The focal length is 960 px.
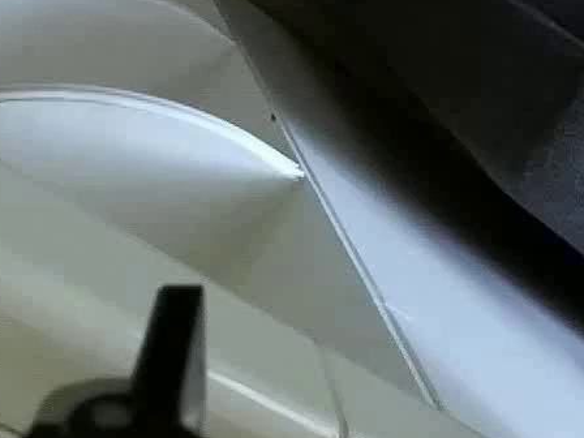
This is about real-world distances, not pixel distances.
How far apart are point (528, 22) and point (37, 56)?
0.415 m

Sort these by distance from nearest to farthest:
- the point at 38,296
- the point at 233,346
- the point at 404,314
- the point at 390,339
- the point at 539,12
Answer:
the point at 38,296 < the point at 233,346 < the point at 390,339 < the point at 404,314 < the point at 539,12

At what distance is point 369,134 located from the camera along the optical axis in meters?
0.954

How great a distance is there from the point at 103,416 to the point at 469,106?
669 millimetres

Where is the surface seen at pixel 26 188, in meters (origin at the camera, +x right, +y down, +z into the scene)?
(-0.084, -0.010, 0.301)

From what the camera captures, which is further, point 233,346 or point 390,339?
point 390,339

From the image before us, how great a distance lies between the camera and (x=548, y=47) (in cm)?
71.4

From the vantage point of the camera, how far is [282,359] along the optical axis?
0.342 m

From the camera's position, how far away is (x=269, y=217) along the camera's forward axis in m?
0.651

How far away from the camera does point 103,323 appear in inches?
11.20

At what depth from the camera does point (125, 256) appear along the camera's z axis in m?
0.315

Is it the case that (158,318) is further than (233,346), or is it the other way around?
(233,346)

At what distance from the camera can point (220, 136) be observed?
62.0 centimetres

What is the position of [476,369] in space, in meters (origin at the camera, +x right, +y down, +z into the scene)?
(0.110, 0.090, 0.573)

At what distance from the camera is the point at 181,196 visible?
0.631 m

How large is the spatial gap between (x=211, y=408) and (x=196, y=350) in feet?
0.575

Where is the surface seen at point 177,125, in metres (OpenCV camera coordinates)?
(-0.073, -0.059, 0.609)

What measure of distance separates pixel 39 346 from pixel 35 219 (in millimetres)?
41

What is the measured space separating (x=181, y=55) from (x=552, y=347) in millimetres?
408

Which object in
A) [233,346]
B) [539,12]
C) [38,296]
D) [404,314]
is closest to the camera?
[38,296]

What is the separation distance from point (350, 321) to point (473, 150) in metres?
0.248

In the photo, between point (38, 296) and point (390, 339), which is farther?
point (390, 339)

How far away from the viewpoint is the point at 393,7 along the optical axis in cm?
92.8
